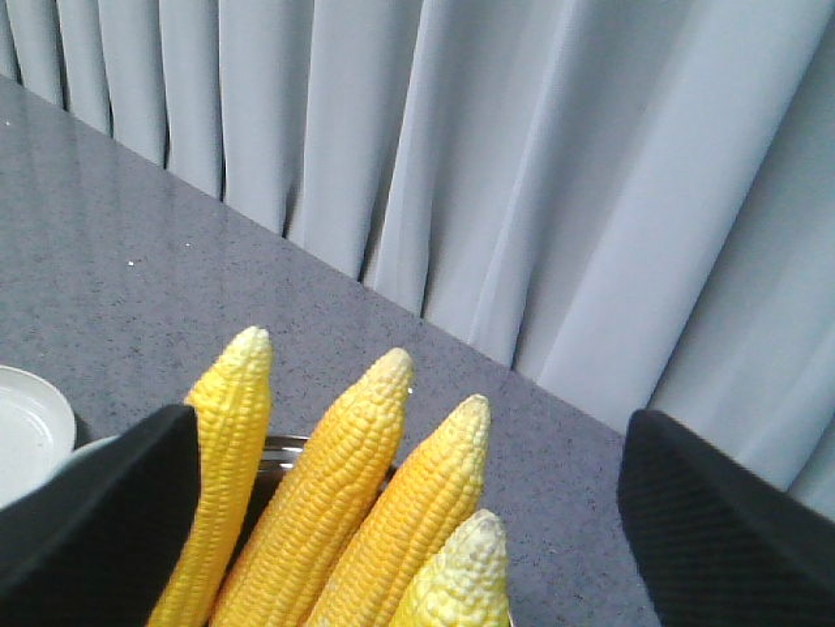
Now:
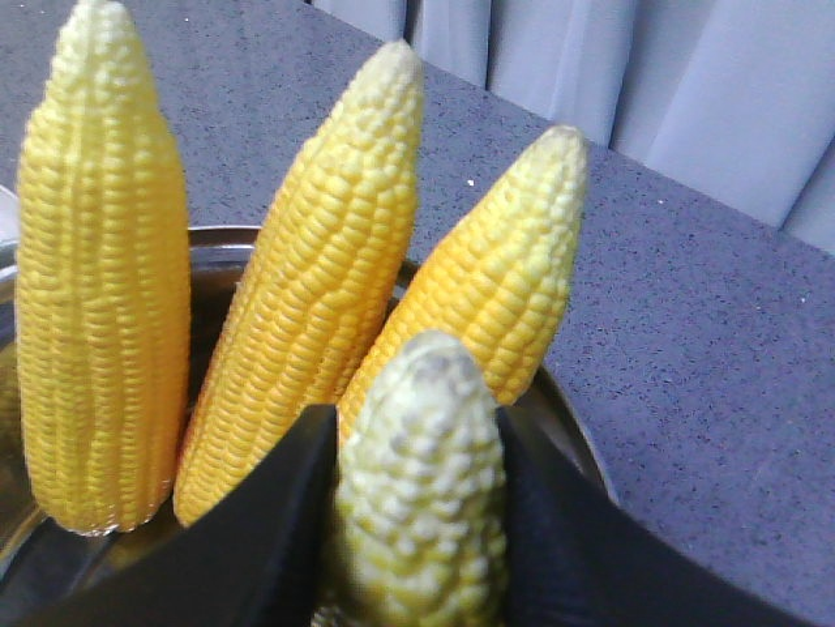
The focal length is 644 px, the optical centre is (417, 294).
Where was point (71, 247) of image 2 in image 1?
[209, 455]
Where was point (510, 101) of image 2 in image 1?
[440, 327]
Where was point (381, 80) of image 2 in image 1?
[391, 369]
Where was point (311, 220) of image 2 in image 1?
[344, 441]
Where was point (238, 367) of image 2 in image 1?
[281, 532]
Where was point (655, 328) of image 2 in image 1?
[544, 511]
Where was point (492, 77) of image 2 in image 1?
[426, 307]
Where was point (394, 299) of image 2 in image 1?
[381, 489]
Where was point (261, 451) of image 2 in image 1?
[288, 591]
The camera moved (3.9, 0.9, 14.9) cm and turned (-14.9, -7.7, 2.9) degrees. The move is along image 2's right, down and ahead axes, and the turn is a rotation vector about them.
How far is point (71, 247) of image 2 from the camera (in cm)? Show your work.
Match in image 1: (209, 455)
Lens distortion: small
With the camera's turn undone = (209, 455) rotated by (14.9, 7.7, -2.9) degrees = (310, 289)
Shift in x = 310 - 71 = 239 px
Pixels from centre = 310 - 417 = -107 px
Depth = (focal length * move right - pixels from centre * move ahead) / shift = (644 * 3.9 - (-107) * 14.9) / 239 = (2511.6 - (-1594.3)) / 239 = 4105.9 / 239 = 17.2 cm
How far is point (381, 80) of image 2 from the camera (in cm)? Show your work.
Match in image 1: (391, 369)
Lens distortion: small
With the camera's turn undone = (391, 369) rotated by (14.9, 7.7, -2.9) degrees = (478, 199)
Shift in y = 199 - 80 = 119 px
Pixels from centre = 199 - 294 = -95 px
Depth = (focal length * move down - pixels from centre * move ahead) / shift = (644 * 0.9 - (-95) * 14.9) / 119 = (579.6 - (-1415.5)) / 119 = 1995.1 / 119 = 16.8 cm
